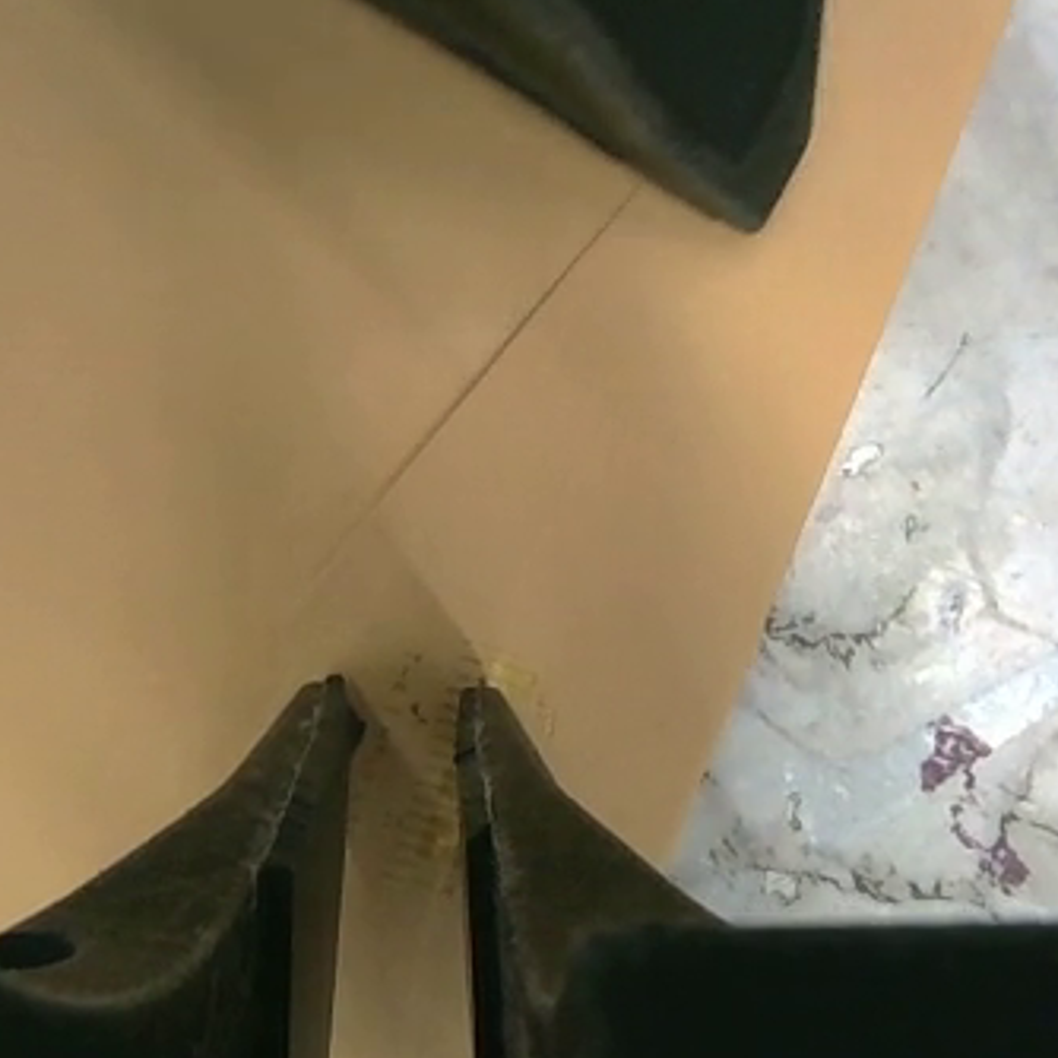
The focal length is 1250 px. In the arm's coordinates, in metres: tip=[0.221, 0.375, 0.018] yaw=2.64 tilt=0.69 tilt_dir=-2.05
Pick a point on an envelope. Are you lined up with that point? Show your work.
Envelope: at (286, 362)
Spot straight below the gripper: (415, 709)
Gap right in the image ≈ -0.014 m
Gap up in the image ≈ 0.042 m
Image right, in the arm's axes = (cos(yaw), sin(yaw)) = (cos(2.64), sin(2.64)) = (-0.877, 0.481)
Image up, in the arm's axes = (-sin(yaw), cos(yaw)) = (-0.481, -0.877)
Move = gap right · image right + gap up · image up = -0.014 · (-0.877, 0.481) + 0.042 · (-0.481, -0.877) = (-0.008, -0.044) m
Target = tip + move = (0.221, 0.375) + (-0.008, -0.044) = (0.213, 0.331) m
Length of the move = √((-0.008)² + (-0.044)²) = 0.045 m
Lined up (within 0.02 m)? 0.045 ≥ 0.02, so no
